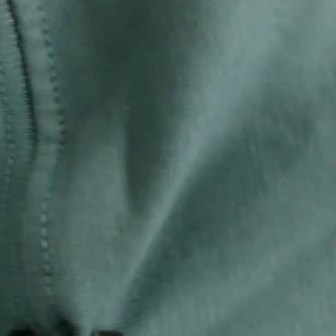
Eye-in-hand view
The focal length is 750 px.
For this image, determine the depth of the spot at pixel x=95, y=213. (Unit: centimeters) No need to be exact. Tell me briefly.
Answer:
13 cm.
At what distance from the camera does the spot at pixel x=97, y=328 appear in centimeters? No need to be exact. Tell me briefly.
Answer:
That's 12 cm.
What's the range from the camera to the spot at pixel x=156, y=275 in centimeters? No need to be exact. Tell me briefly.
Answer:
Estimated at 13 cm.
